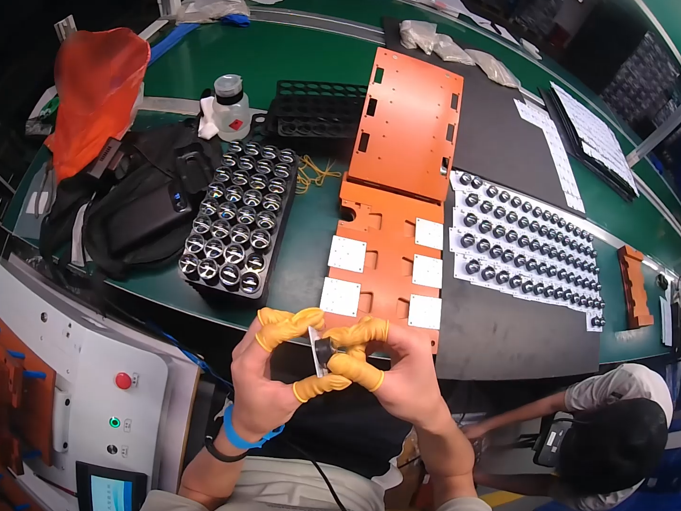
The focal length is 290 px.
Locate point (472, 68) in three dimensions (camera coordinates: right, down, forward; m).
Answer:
(0.413, -0.570, 0.695)

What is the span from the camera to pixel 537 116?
0.67 meters

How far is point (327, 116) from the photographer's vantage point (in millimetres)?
425

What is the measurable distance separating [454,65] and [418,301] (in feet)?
2.37

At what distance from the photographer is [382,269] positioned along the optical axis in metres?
0.40

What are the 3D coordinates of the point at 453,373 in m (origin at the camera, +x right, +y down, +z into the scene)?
(0.171, 0.181, 0.392)

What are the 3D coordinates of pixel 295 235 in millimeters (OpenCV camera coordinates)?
(-67, -30, 430)

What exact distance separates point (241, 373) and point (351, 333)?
0.10 m

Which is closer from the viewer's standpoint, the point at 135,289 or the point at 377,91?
the point at 135,289

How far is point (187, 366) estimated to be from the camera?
501 mm

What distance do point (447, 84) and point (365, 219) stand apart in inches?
10.87

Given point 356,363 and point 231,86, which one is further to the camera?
point 231,86

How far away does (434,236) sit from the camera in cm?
42.5

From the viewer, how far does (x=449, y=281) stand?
17.37 inches

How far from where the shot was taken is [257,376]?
22.0 cm

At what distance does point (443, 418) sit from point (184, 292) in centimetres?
35.9

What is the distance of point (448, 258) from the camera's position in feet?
1.49

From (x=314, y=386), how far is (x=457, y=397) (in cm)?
84.0

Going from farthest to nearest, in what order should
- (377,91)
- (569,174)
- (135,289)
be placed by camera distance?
(569,174)
(377,91)
(135,289)

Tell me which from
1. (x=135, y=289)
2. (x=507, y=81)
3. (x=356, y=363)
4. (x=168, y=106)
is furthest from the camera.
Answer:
(x=507, y=81)

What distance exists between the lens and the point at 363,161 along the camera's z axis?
0.41 m

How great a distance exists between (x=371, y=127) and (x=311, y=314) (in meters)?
0.30

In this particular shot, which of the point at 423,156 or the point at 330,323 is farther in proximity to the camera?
the point at 423,156
